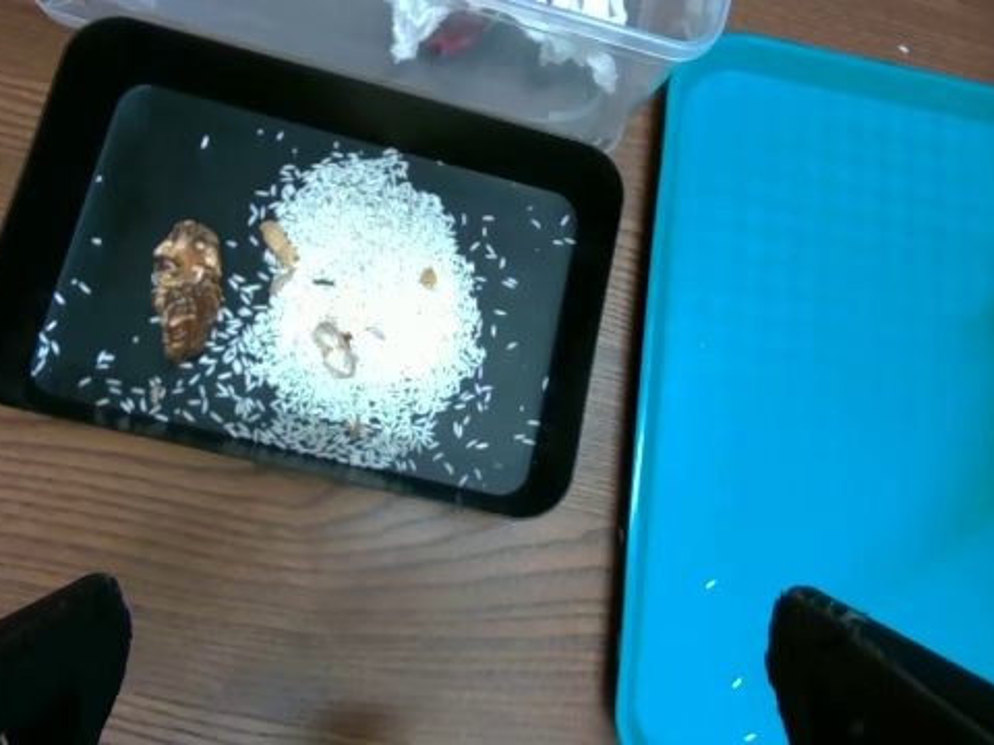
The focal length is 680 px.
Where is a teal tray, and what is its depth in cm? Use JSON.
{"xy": [885, 189], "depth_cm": 39.6}
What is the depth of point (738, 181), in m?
0.384
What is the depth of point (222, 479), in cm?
32.3
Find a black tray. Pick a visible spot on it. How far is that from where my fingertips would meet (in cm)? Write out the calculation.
Where the fingertips would meet: at (445, 612), depth ≈ 9.5 cm
Black tray: at (133, 63), depth ≈ 32.8 cm
Ahead = object depth - fingertip depth = 32.8 - 9.5 = 23.3 cm
Right of the fingertips ≈ -15.6 cm
Down from the fingertips ≈ -18.7 cm
Total distance = sqrt(ahead^2 + right^2 + down^2) = sqrt(23.3^2 + (-15.6)^2 + (-18.7)^2) = 33.7 cm
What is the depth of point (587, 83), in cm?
34.3
